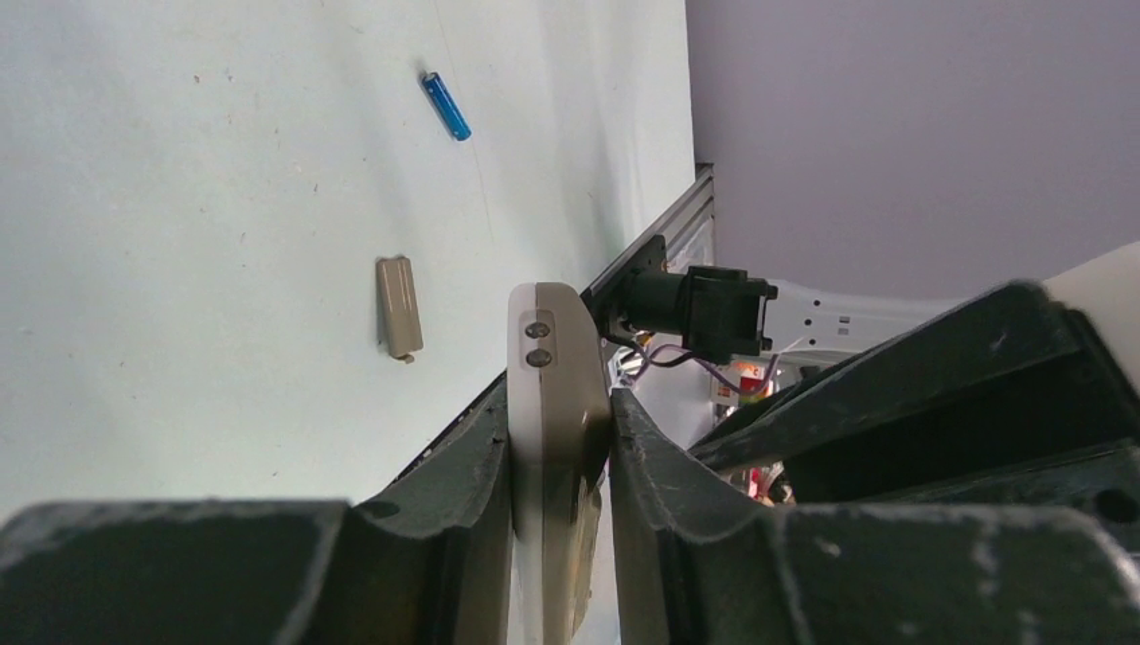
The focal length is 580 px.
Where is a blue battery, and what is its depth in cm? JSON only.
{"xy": [433, 83], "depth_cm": 33.6}
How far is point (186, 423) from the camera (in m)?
0.245
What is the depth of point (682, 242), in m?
0.752
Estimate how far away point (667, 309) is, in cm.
56.6
